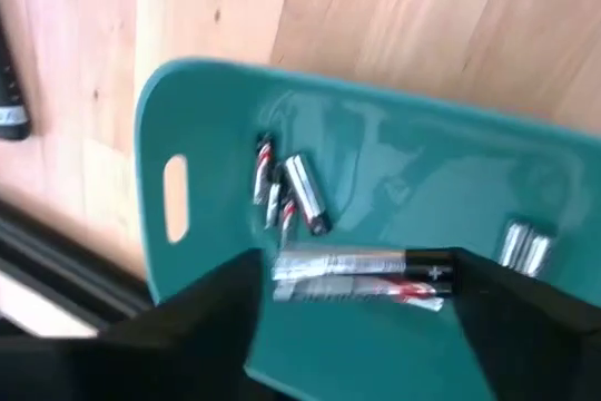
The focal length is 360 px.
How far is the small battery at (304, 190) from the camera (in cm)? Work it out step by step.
Physical size ≈ 5.1 cm
Opposite edges: (291, 156), (323, 234)
Size in pixels = √((323 - 291)² + (234 - 156)²) = 84 px
Distance = focal length × physical size / size in pixels = 360 × 5.1 / 84 = 21.9 cm
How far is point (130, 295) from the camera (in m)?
0.313
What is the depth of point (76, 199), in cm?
30.9
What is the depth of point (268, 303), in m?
0.226
